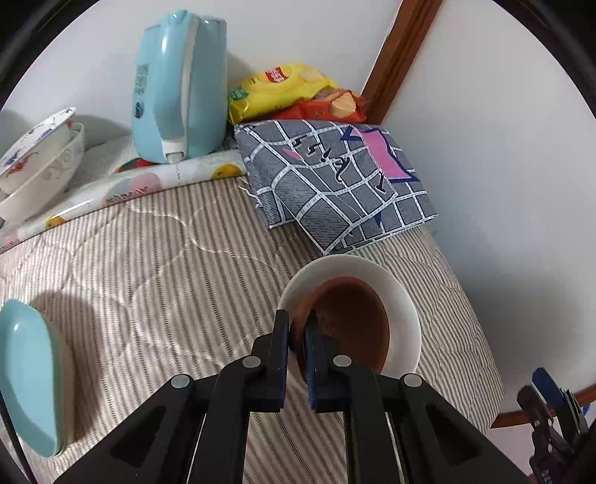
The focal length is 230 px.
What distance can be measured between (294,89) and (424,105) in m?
0.296

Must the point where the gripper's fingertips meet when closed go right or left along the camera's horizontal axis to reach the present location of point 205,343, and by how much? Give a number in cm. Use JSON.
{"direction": "left", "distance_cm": 7.5}

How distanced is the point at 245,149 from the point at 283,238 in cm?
11.0

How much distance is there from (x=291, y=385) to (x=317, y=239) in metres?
0.132

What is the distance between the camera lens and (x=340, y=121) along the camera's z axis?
0.944 ft

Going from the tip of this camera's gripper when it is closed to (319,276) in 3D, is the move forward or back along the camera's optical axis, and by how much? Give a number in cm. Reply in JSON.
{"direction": "forward", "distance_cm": 4.5}

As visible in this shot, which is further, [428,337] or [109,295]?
[428,337]

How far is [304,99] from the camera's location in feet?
0.969

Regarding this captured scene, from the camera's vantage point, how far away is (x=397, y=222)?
0.990 feet

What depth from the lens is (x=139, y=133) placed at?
0.214 meters

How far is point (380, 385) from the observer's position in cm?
6.8

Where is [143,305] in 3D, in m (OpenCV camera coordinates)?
(-0.138, 0.042, 0.173)

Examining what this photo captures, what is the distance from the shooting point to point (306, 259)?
243mm

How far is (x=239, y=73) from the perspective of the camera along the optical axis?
302mm

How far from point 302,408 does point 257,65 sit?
1.658ft

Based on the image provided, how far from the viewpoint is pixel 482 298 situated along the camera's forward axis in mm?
353

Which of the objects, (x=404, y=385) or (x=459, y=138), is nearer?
(x=404, y=385)

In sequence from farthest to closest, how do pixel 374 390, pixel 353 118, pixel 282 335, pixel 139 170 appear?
pixel 353 118
pixel 139 170
pixel 282 335
pixel 374 390

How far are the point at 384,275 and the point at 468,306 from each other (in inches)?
8.92

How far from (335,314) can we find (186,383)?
0.098 m

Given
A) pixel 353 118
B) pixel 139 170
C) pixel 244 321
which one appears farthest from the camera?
pixel 353 118

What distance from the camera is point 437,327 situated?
24.4 cm

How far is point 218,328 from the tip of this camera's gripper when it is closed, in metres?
0.088

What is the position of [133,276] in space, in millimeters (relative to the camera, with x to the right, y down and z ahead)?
(-156, 16, 183)

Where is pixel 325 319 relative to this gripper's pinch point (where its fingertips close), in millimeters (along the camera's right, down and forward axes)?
(20, 3, 8)

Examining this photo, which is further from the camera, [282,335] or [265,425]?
[265,425]

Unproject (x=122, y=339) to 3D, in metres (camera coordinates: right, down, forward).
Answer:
(-0.152, 0.071, 0.151)
